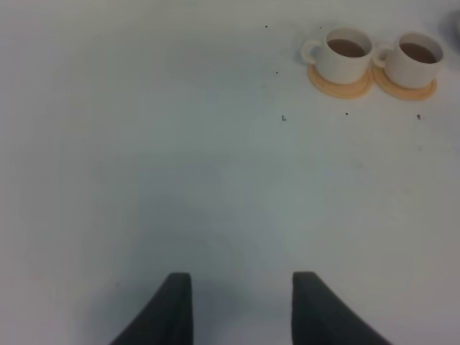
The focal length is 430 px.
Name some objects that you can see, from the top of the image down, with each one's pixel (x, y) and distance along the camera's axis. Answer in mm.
1. white coffee cup: [334, 67], 448 mm
2. white coffee cup: [407, 72], 453 mm
3. round wooden coaster: [380, 77], 478 mm
4. round wooden coaster: [356, 90], 468 mm

